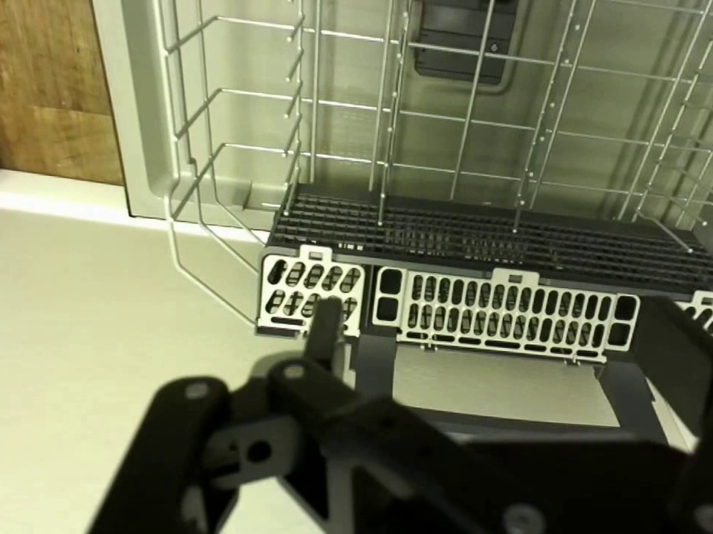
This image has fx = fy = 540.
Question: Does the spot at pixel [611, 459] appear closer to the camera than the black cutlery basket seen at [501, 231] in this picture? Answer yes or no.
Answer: Yes.

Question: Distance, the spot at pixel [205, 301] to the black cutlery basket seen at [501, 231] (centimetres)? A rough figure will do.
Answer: I get 39 centimeters.

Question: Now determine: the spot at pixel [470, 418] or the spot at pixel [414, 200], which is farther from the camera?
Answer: I think the spot at pixel [414, 200].

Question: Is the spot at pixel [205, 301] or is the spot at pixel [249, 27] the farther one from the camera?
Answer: The spot at pixel [205, 301], by depth.

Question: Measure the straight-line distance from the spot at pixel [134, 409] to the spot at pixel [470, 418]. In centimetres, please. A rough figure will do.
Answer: Roughly 35 centimeters.

